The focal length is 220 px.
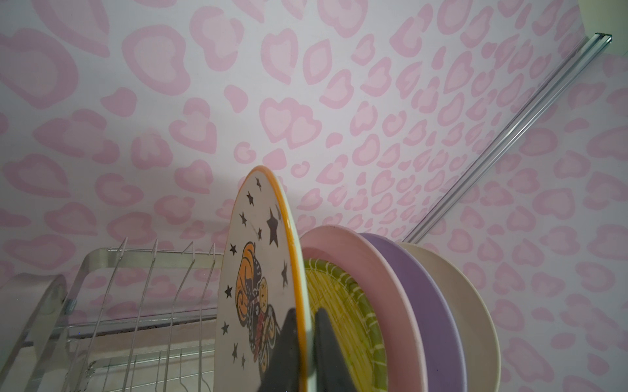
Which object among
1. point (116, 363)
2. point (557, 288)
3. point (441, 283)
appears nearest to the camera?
point (441, 283)

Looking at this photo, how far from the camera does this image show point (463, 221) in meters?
0.69

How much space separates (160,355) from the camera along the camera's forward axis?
462 mm

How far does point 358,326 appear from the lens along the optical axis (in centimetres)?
18.3

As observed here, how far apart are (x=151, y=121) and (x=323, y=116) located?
266 mm

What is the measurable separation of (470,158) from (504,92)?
0.571 feet

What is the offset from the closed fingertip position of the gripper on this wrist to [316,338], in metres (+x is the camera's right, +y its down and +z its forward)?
(0.003, -0.003, -0.018)

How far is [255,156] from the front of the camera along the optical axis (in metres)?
0.39

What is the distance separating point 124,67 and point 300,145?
10.36 inches

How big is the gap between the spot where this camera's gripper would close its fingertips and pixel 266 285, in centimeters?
3.9

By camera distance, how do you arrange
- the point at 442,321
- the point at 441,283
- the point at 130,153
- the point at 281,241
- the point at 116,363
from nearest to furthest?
the point at 281,241 → the point at 442,321 → the point at 441,283 → the point at 130,153 → the point at 116,363

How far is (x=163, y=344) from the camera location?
0.48m

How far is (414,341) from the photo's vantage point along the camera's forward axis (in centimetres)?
14.8

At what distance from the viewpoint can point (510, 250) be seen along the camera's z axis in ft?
1.95

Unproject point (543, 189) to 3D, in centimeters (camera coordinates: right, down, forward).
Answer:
(60.8, -1.4, 56.3)

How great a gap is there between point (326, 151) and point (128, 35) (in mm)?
324

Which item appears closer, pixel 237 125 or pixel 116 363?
pixel 237 125

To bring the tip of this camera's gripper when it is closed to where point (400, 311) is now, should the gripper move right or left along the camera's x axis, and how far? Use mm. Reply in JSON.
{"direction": "right", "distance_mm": 68}

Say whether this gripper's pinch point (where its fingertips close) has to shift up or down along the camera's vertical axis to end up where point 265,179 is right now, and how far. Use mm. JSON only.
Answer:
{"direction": "up", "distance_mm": 60}

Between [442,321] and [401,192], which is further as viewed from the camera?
[401,192]

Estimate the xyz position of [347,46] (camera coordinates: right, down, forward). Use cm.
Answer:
(6.4, -22.0, 34.5)

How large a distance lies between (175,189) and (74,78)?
0.569ft

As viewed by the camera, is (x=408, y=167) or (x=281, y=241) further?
(x=408, y=167)

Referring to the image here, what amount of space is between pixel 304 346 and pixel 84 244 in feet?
1.53

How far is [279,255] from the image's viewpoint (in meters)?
0.12

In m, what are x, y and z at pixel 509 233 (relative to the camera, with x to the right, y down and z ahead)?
(0.558, 0.097, 0.602)

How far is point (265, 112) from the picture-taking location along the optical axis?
0.35 m
